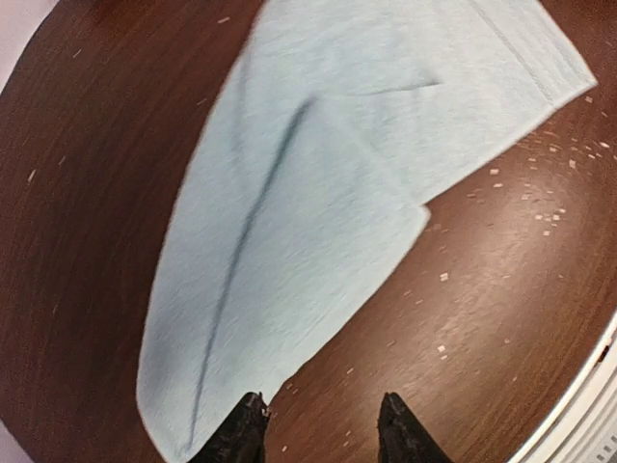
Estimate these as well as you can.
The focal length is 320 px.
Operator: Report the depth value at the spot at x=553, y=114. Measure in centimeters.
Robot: Roughly 19.3 centimeters from the viewpoint.
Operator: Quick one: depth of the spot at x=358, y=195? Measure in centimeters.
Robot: Roughly 20.9 centimeters.
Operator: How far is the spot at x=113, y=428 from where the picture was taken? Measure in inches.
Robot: 9.2 inches, roughly.
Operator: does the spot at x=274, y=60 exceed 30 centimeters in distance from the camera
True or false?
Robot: False
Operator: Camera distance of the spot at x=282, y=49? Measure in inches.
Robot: Roughly 8.4 inches from the viewpoint.
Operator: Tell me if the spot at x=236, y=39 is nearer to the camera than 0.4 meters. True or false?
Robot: True
